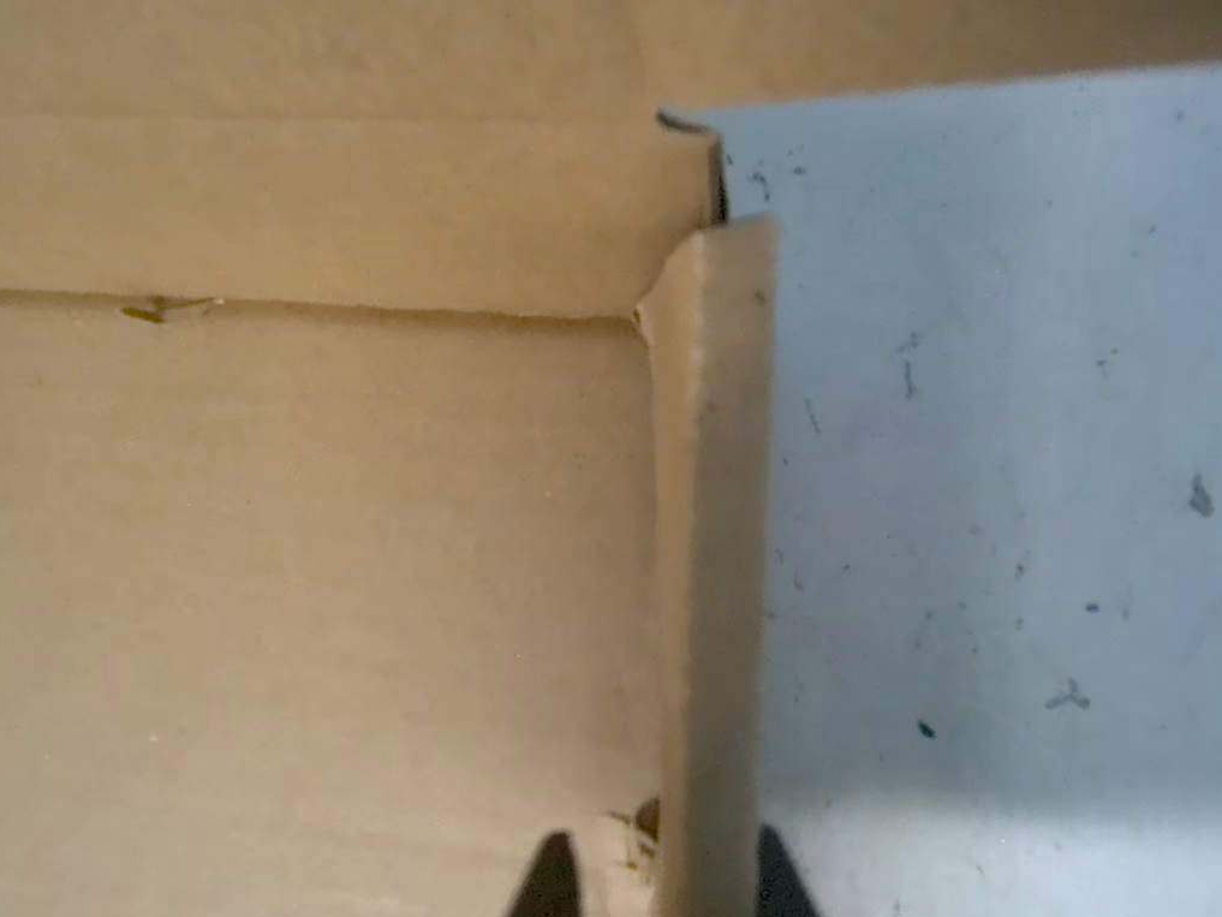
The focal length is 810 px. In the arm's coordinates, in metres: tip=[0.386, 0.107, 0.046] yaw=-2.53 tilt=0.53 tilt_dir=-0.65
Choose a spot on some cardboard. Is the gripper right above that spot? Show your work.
Cardboard: pixel (129, 317)
Going straight down, the gripper lands at: (675, 771)
Offset right in the picture ≈ -0.092 m
Offset up in the picture ≈ 0.066 m
Picture right, in the arm's axes = (cos(yaw), sin(yaw)) = (cos(-2.53), sin(-2.53)) = (-0.819, -0.574)
Picture up, in the arm's axes = (-sin(yaw), cos(yaw)) = (0.574, -0.819)
Move = offset right · picture right + offset up · picture up = -0.092 · (-0.819, -0.574) + 0.066 · (0.574, -0.819) = (0.113, -0.001) m
Target = tip + move = (0.386, 0.107) + (0.113, -0.001) = (0.499, 0.106) m
Distance to move = √(0.113² + (-0.001)²) = 0.113 m
Lined up (within 0.02 m)? 0.113 ≥ 0.02, so no
